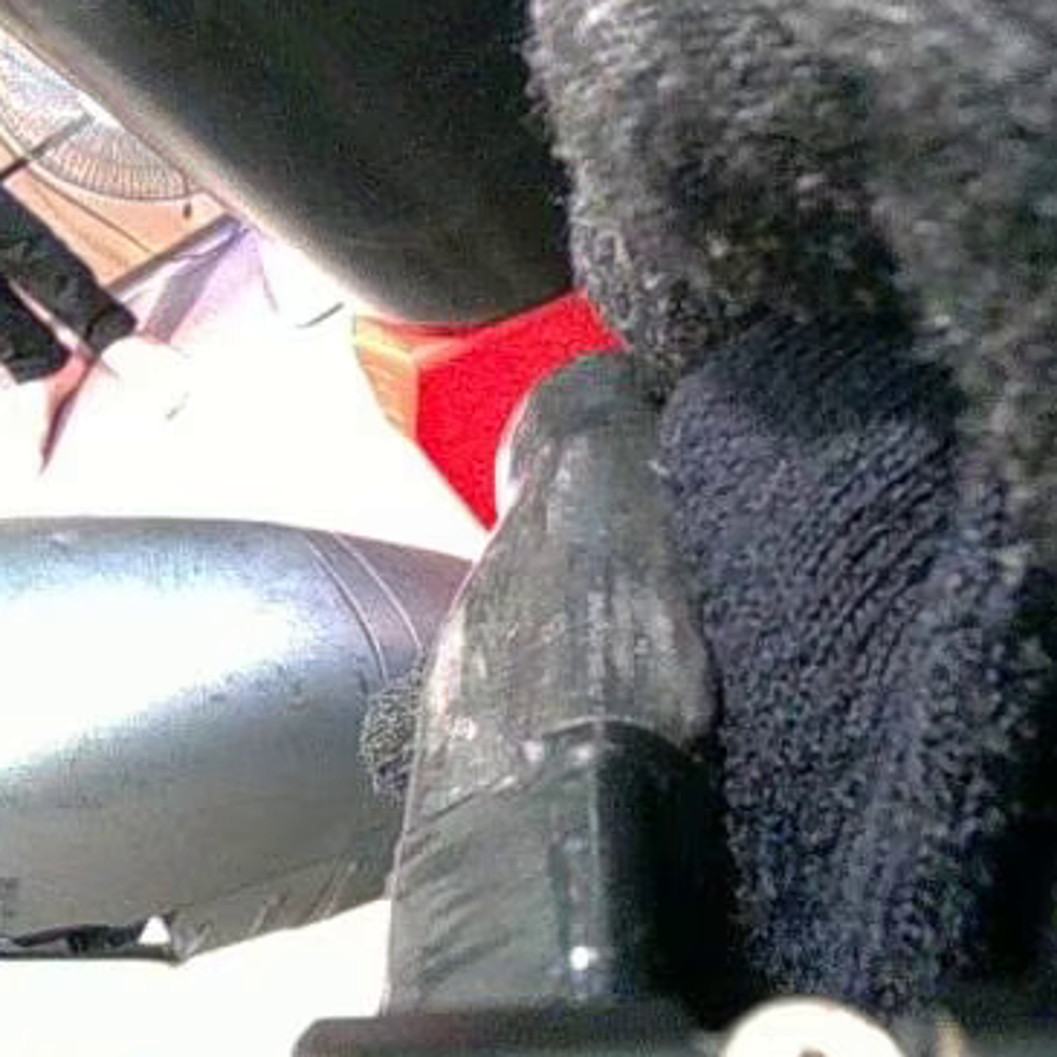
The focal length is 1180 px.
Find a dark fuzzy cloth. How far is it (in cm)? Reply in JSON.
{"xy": [861, 569], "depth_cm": 5.6}
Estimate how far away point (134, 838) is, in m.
0.229
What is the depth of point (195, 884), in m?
0.241
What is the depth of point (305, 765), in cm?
25.3
